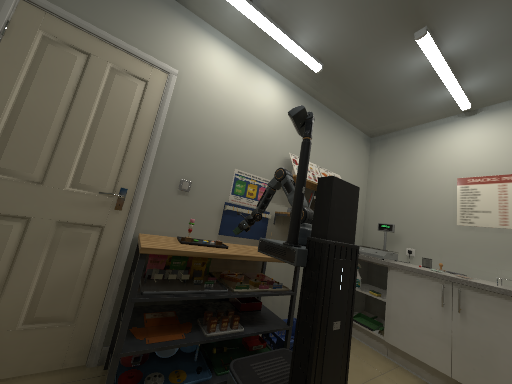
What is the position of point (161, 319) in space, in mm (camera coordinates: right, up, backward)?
(-574, -774, -1183)

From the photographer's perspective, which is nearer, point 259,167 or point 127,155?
point 127,155

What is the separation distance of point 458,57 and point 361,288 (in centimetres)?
232.6

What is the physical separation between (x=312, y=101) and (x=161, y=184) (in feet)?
6.354

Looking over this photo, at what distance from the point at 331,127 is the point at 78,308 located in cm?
286.5

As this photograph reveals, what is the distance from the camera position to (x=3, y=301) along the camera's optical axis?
3.295 ft

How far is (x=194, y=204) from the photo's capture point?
1538 millimetres

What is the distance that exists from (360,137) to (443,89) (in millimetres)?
1013

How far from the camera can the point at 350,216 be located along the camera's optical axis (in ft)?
3.131

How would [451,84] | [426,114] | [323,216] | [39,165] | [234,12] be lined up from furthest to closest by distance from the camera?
[426,114] → [451,84] → [234,12] → [39,165] → [323,216]

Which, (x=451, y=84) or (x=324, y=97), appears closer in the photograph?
(x=451, y=84)

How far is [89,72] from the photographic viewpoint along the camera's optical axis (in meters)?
1.233

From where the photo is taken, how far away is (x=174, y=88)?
149.9cm

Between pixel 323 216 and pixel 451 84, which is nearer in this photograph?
pixel 323 216

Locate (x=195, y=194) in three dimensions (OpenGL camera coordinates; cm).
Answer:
(-48.0, -2.0, -154.6)

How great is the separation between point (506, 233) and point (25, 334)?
3533 mm

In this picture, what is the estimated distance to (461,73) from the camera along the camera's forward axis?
1710mm

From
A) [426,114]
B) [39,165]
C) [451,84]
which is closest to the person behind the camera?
[39,165]

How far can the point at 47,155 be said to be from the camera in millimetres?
1122

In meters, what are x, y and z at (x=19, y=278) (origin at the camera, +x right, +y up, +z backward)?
(-1.259, -0.461, -1.037)

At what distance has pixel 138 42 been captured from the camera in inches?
54.50

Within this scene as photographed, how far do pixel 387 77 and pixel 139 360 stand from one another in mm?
2933

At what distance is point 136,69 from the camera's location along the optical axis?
54.01 inches
